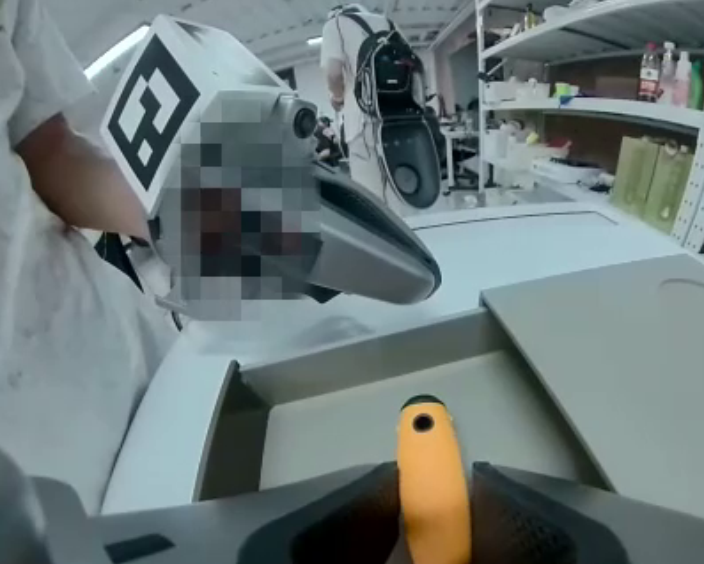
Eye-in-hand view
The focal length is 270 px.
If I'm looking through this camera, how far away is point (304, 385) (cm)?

In this image, the depth of point (304, 385) is roughly 14.5 cm.

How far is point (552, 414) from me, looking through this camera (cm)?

Point (552, 414) appears at a camera distance of 9.2 cm.

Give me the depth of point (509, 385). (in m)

The range from the camera to point (509, 385) is 0.115 m.

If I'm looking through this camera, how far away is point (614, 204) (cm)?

In camera coordinates, point (614, 204) has a depth of 74.4 cm.

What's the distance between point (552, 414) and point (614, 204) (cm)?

The estimated distance from point (614, 204) to point (552, 414) is 119.9 cm.

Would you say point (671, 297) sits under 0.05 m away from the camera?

No

